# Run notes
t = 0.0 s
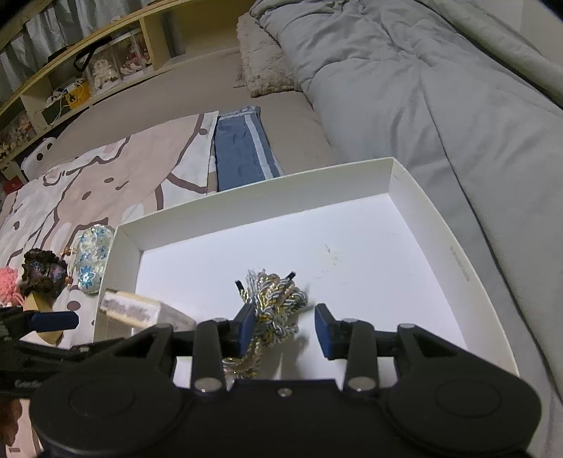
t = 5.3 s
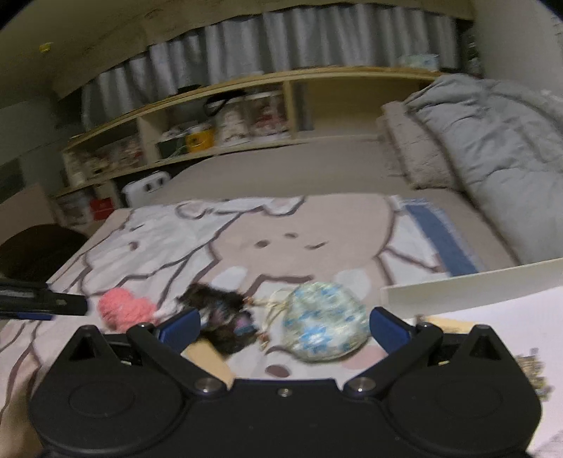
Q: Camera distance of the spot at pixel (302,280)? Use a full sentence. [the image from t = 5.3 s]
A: The camera's distance to the spot at pixel (302,280) comes out to 13.3 in.
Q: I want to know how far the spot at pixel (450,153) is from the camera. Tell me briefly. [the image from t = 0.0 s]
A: The depth of the spot at pixel (450,153) is 8.2 in.
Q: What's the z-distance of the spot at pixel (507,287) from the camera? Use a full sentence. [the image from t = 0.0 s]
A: The camera depth at the spot at pixel (507,287) is 5.8 in.
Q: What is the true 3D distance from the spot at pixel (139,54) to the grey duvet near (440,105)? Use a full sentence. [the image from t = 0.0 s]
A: The direct distance between the spot at pixel (139,54) and the grey duvet near (440,105) works out to 42.5 in.
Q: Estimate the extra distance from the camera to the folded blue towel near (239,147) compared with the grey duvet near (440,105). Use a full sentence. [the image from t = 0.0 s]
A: From the viewpoint, the folded blue towel near (239,147) is farther than the grey duvet near (440,105) by approximately 6.1 in.
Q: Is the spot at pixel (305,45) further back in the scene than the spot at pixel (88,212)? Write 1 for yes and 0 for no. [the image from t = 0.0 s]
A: 1
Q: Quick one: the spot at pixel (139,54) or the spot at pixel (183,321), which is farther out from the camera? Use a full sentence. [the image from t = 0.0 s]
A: From the camera's viewpoint, the farther of the spot at pixel (183,321) and the spot at pixel (139,54) is the spot at pixel (139,54).
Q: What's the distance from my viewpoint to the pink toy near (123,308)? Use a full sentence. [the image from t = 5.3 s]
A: The camera sees the pink toy near (123,308) at a depth of 10.0 in.
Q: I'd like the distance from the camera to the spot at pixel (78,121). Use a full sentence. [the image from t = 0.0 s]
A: As far as I can tell, the spot at pixel (78,121) is 26.3 in from the camera.
